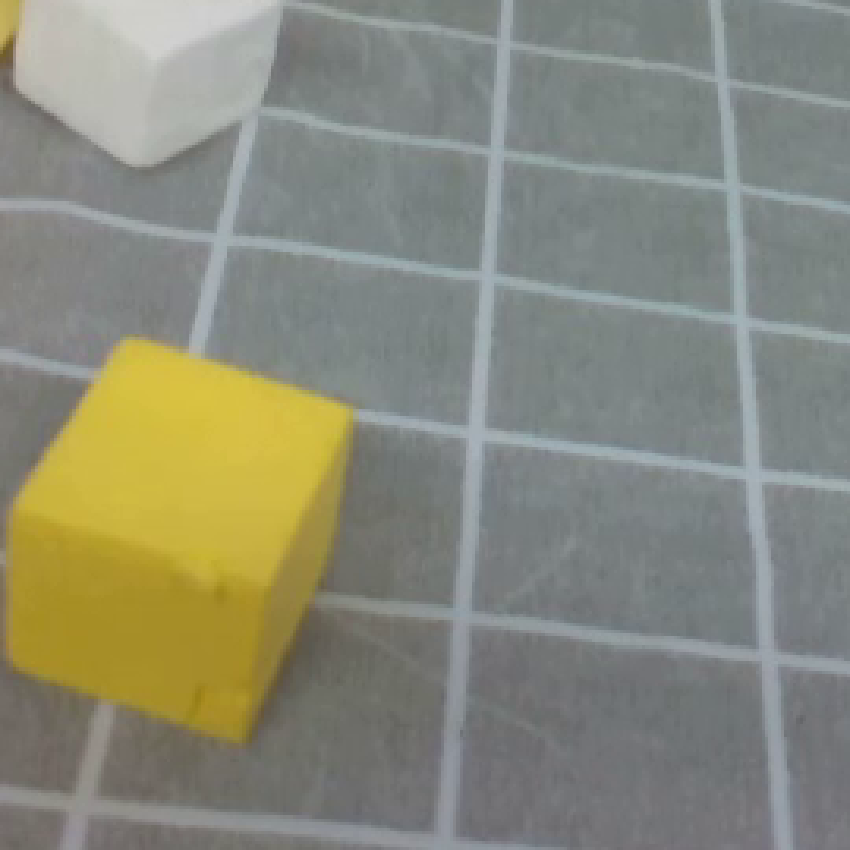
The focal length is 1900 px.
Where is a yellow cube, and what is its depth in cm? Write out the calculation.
Pixel: (171, 530)
Edges: (114, 699), (225, 367)
Size in pixels = √((225 - 114)² + (699 - 367)²) = 350 px
Actual size ≈ 4.8 cm
Depth = focal length · actual size / size in pixels = 1900 · 4.8 / 350 = 26.1 cm
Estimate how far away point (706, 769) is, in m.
0.280
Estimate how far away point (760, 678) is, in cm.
29.4
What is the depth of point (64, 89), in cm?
34.9
